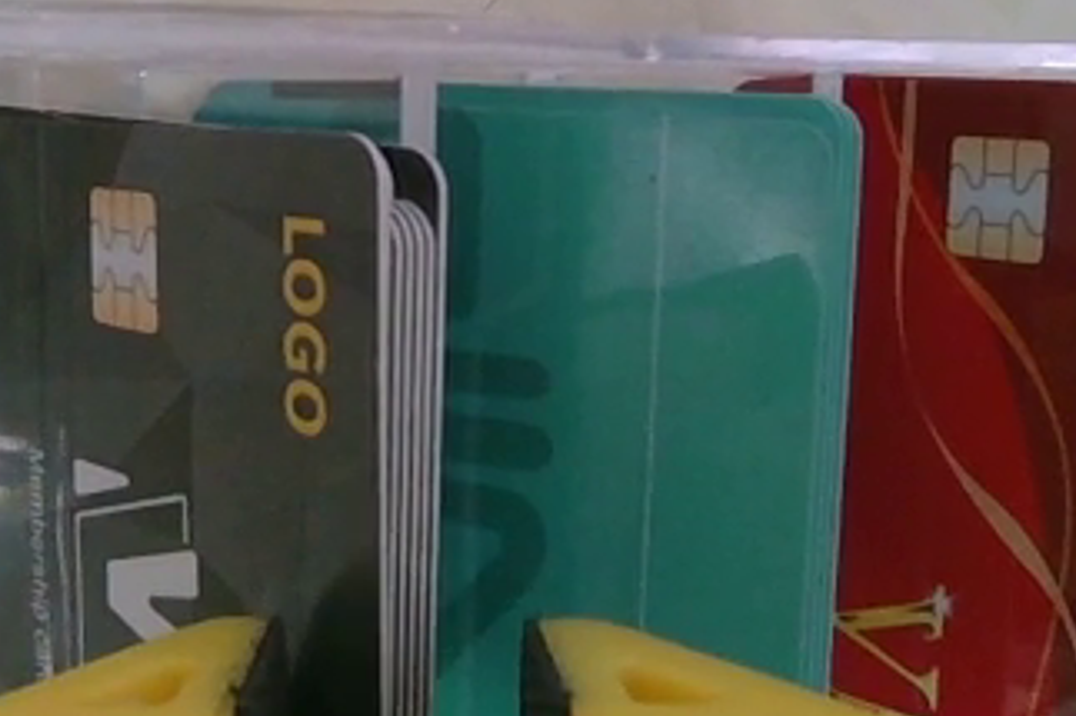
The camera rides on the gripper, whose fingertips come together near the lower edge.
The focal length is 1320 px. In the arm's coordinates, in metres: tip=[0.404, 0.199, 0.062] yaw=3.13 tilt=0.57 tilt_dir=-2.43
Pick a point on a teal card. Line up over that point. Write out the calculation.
Teal card: at (654, 374)
Where the gripper would land: (409, 682)
Error right in the image ≈ 0.018 m
Error up in the image ≈ 0.021 m
Image right, in the arm's axes = (cos(yaw), sin(yaw)) = (cos(3.13), sin(3.13)) = (-1.000, 0.012)
Image up, in the arm's axes = (-sin(yaw), cos(yaw)) = (-0.012, -1.000)
Move = error right × image right + error up × image up = 0.018 × (-1.000, 0.012) + 0.021 × (-0.012, -1.000) = (-0.018, -0.021) m
Target = tip + move = (0.404, 0.199) + (-0.018, -0.021) = (0.386, 0.178) m
Distance to move = √((-0.018)² + (-0.021)²) = 0.028 m
Lined up already (within 0.02 m)? 0.028 ≥ 0.02, so no
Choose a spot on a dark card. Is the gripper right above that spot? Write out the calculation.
Dark card: at (168, 374)
Where the gripper would land: (409, 682)
Error right in the image ≈ -0.014 m
Error up in the image ≈ 0.021 m
Image right, in the arm's axes = (cos(yaw), sin(yaw)) = (cos(3.13), sin(3.13)) = (-1.000, 0.012)
Image up, in the arm's axes = (-sin(yaw), cos(yaw)) = (-0.012, -1.000)
Move = error right × image right + error up × image up = -0.014 × (-1.000, 0.012) + 0.021 × (-0.012, -1.000) = (0.014, -0.021) m
Target = tip + move = (0.404, 0.199) + (0.014, -0.021) = (0.418, 0.178) m
Distance to move = √(0.014² + (-0.021)²) = 0.025 m
Lined up (within 0.02 m)? 0.025 ≥ 0.02, so no
